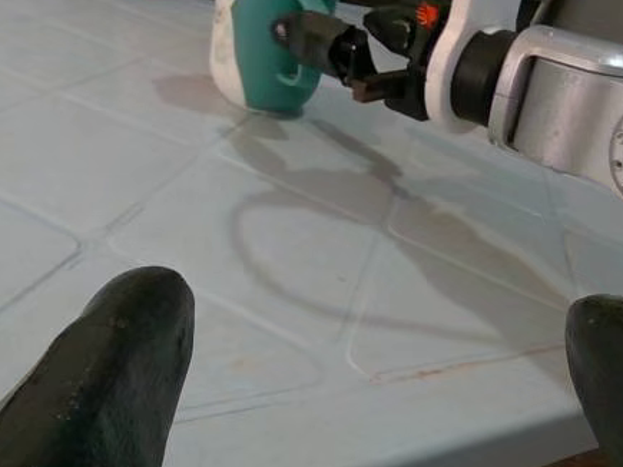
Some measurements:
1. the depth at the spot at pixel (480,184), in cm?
39.7 cm
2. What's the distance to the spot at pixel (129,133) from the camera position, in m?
0.335 m
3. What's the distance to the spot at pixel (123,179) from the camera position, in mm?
289 mm
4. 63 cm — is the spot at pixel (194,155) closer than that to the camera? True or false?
true
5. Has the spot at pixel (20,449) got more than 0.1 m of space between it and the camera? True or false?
false
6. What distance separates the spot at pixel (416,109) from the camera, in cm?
30.9 cm
